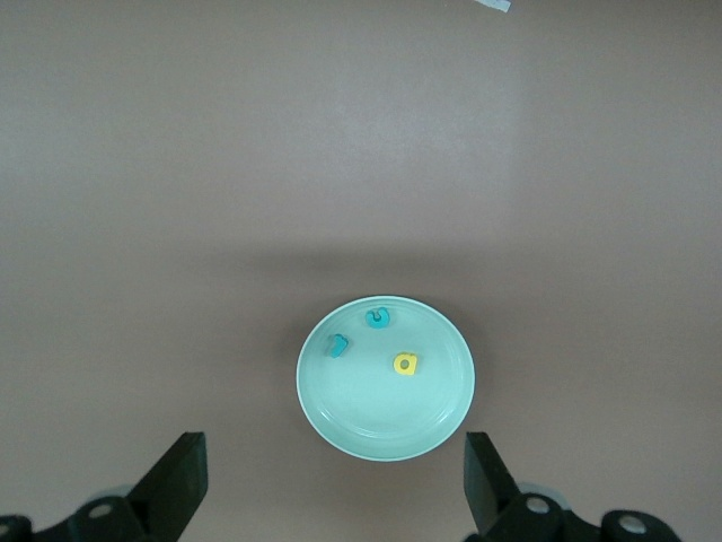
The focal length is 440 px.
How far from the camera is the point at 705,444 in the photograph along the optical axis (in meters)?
0.511

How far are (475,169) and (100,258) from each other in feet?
1.396

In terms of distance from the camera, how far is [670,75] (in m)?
0.433

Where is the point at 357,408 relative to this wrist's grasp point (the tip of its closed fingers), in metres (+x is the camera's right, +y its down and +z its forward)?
(0.002, 0.092, 0.347)

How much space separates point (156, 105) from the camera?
456 millimetres

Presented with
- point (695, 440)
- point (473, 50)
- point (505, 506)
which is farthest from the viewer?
point (695, 440)

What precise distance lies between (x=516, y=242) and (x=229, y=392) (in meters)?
0.371

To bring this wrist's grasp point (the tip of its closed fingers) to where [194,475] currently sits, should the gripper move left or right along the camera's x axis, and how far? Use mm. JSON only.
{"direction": "left", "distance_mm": 44}

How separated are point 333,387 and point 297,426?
0.070 meters

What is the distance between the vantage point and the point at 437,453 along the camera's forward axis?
525mm

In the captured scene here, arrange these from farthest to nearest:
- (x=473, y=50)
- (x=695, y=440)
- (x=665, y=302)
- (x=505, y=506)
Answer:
(x=695, y=440), (x=665, y=302), (x=473, y=50), (x=505, y=506)

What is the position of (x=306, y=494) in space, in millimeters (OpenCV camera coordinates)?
(-73, 272, 542)

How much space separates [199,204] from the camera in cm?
47.5

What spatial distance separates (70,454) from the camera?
54.2cm

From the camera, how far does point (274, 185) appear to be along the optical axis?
0.468 m

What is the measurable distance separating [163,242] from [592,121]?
476 millimetres

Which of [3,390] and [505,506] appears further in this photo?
[3,390]

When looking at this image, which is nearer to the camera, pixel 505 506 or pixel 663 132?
pixel 505 506

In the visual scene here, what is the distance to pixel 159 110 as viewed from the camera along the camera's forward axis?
45.6cm

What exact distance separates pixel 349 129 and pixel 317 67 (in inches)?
2.71

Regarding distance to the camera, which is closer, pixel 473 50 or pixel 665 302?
pixel 473 50

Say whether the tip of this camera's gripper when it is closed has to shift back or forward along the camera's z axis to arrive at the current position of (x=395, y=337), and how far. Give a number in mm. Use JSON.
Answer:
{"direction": "forward", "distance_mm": 330}

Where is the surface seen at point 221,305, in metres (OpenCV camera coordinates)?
(-0.162, 0.033, 0.497)

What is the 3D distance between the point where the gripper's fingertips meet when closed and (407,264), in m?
0.330

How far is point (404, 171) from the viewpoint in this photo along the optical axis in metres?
0.461

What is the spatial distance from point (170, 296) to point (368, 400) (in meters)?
0.256

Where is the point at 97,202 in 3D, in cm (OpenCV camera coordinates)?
(-29.4, -8.1, 47.8)
